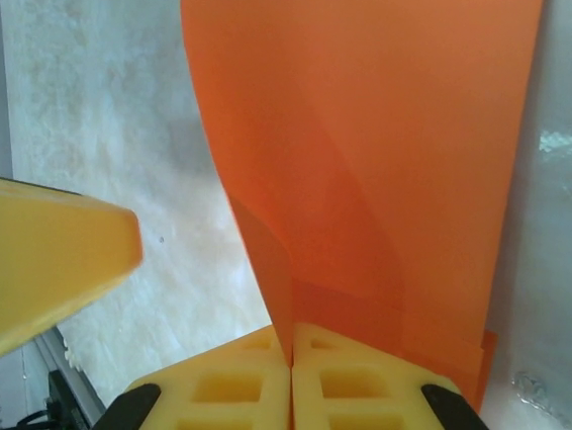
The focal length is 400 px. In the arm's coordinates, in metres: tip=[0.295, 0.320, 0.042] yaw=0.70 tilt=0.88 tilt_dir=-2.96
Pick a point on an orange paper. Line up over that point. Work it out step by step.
Orange paper: pixel (359, 71)
Where the gripper would land: (367, 310)
Gap right in the image ≈ -0.003 m
Gap up in the image ≈ 0.068 m
Image right, in the arm's axes = (cos(yaw), sin(yaw)) = (cos(0.70), sin(0.70)) = (0.765, 0.644)
Image up, in the arm's axes = (-sin(yaw), cos(yaw)) = (-0.644, 0.765)
Move = gap right × image right + gap up × image up = -0.003 × (0.765, 0.644) + 0.068 × (-0.644, 0.765) = (-0.046, 0.050) m
Goal = tip + move = (0.295, 0.320) + (-0.046, 0.050) = (0.249, 0.370) m
Length of the move = √((-0.046)² + 0.050²) = 0.068 m
Lined up already (within 0.02 m)? 0.068 ≥ 0.02, so no
